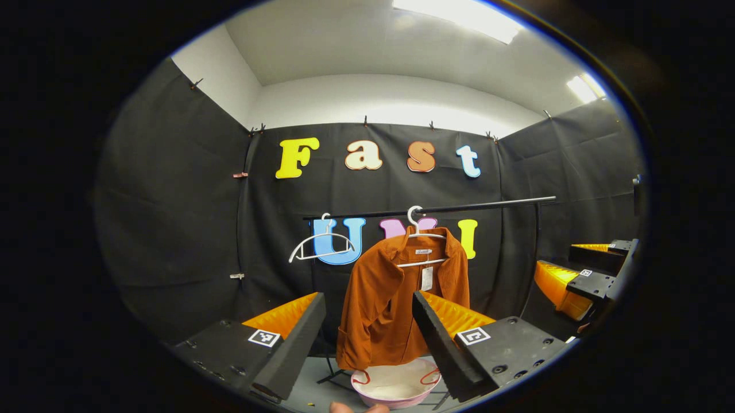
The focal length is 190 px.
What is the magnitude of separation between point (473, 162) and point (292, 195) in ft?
4.379

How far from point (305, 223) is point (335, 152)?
563mm

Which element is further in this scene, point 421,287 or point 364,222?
point 364,222

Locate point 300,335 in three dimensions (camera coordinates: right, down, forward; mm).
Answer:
(-40, 86, 81)

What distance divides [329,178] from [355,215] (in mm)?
540

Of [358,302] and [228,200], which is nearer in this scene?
[358,302]

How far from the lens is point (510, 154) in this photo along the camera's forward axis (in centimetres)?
109.6

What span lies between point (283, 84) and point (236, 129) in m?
1.311

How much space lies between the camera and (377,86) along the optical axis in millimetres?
1552

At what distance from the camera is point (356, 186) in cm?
112.9

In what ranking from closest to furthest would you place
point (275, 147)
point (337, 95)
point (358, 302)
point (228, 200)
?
1. point (358, 302)
2. point (228, 200)
3. point (275, 147)
4. point (337, 95)

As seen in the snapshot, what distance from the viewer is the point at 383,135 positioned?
121.5cm

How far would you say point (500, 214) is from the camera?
1.129 meters

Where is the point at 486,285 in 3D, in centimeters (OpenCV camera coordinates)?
(91.8, 65.4, 107.5)

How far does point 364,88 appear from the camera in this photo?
1540 mm

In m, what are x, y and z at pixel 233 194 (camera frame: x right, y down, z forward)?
(-0.828, -0.118, 0.925)

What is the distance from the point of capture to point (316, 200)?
1089 millimetres

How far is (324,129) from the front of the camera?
117.7 cm

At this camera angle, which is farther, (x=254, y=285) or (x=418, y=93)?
(x=418, y=93)

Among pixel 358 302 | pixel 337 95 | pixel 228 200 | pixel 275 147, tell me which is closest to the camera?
pixel 358 302

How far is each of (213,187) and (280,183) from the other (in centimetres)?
44.7

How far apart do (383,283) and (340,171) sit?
866 millimetres

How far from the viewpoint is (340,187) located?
44.01 inches
